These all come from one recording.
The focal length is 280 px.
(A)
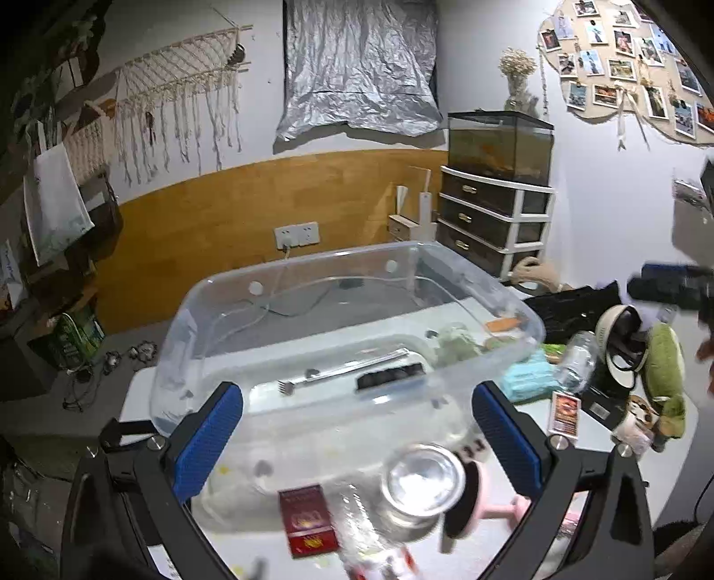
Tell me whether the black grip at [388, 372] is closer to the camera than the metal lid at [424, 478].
Nope
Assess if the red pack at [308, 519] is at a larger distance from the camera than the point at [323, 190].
Nope
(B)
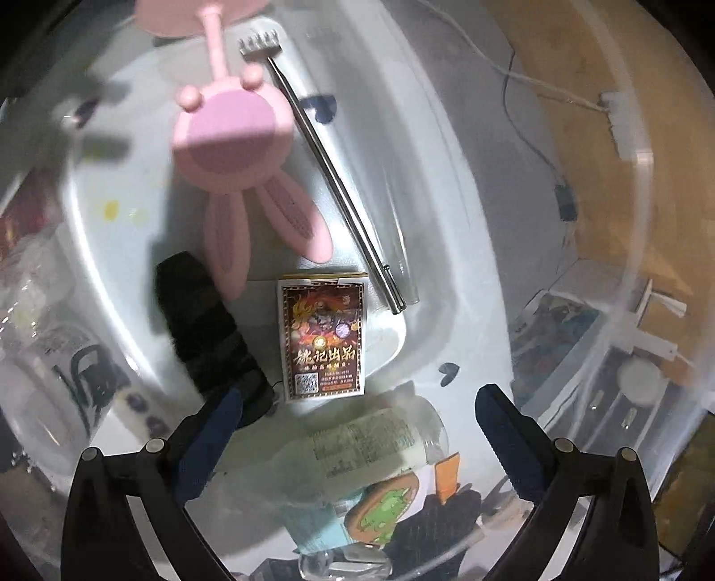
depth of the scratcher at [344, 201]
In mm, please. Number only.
161
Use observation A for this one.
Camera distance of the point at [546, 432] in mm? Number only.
321
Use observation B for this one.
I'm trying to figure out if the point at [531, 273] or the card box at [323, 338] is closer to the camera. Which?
card box at [323, 338]
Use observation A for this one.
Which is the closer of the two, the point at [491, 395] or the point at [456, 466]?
point at [491, 395]
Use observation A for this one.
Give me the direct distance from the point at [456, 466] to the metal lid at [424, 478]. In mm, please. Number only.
37
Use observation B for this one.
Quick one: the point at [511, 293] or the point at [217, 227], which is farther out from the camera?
point at [511, 293]
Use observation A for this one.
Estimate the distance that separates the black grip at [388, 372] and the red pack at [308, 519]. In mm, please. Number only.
254
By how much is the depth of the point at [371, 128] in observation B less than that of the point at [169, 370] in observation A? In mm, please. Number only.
62
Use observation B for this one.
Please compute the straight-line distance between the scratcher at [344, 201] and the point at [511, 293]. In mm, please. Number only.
179
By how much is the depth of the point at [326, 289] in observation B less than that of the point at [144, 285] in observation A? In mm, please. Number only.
749
